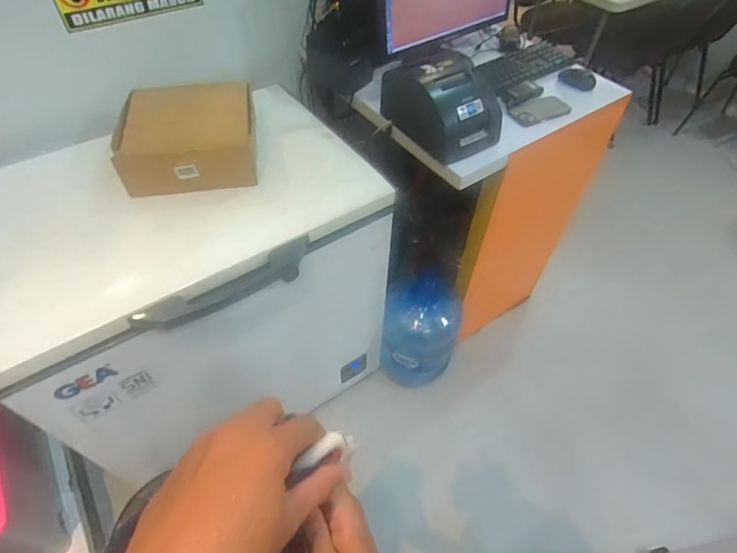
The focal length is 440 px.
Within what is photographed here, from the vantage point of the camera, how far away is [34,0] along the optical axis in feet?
3.431

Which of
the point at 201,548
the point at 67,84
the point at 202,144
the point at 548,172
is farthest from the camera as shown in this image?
the point at 548,172

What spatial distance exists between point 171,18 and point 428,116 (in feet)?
2.656

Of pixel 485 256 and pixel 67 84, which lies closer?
pixel 67 84

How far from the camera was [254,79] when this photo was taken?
4.360 feet

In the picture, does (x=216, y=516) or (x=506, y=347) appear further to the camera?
(x=506, y=347)

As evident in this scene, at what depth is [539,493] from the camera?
143.8cm

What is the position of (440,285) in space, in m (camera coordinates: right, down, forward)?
(0.229, 0.028, 1.389)

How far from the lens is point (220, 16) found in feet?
3.975

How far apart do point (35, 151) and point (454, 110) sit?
1080 millimetres

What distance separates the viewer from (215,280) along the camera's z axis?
814mm

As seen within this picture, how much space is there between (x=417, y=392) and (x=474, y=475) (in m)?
0.334

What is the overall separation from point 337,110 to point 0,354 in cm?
107.1

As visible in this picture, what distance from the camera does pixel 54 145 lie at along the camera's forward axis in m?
1.179

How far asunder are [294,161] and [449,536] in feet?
3.903

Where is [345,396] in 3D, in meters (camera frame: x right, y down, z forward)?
(-0.084, 0.427, 1.561)

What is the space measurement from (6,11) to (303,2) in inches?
27.47

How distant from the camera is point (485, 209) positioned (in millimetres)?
1181

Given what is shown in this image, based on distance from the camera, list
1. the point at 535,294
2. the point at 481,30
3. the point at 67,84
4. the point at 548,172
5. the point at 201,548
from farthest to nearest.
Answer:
the point at 535,294 → the point at 548,172 → the point at 481,30 → the point at 67,84 → the point at 201,548

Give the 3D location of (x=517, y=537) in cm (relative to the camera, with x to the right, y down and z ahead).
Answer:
(48.4, 85.0, 143.1)

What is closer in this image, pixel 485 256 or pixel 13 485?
pixel 13 485

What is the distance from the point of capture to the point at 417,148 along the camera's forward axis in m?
1.029

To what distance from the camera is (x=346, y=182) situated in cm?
93.4
